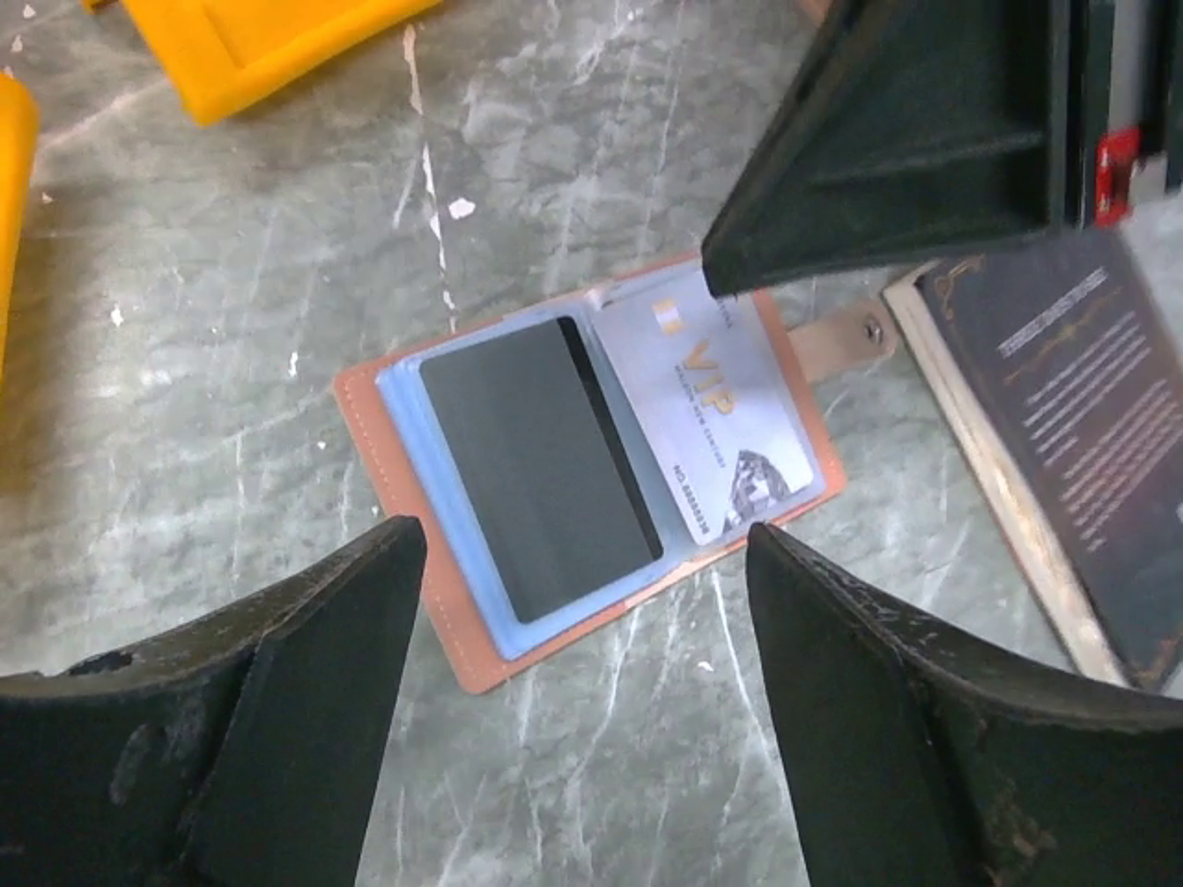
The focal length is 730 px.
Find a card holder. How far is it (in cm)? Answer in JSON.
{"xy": [383, 398], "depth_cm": 21.4}
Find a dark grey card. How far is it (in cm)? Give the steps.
Location: (520, 405)
Opposite edges: (494, 338), (592, 591)
Apparent size = sqrt((592 - 494)^2 + (591 - 338)^2) = 271 px
Real size ≈ 8.5 cm
Distance = focal length * real size / apparent size = 730 * 8.5 / 271 = 22.9 cm
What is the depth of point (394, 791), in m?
0.212
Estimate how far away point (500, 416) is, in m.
0.224
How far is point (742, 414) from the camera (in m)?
0.254
